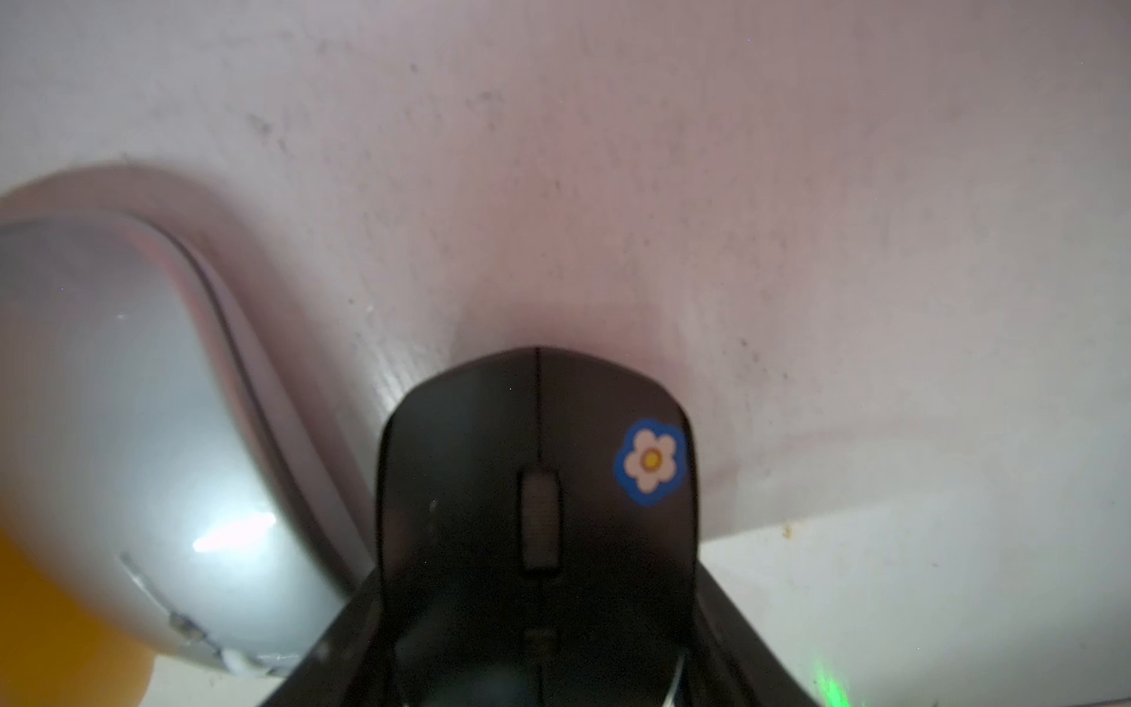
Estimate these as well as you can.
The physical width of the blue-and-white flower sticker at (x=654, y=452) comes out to 0.013 m.
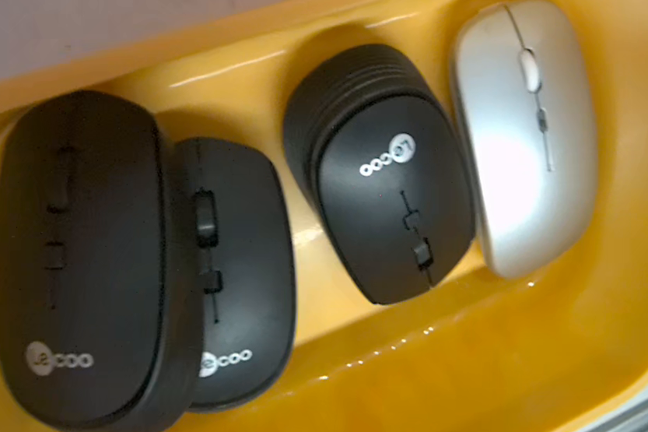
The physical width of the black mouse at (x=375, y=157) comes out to 0.055 m.
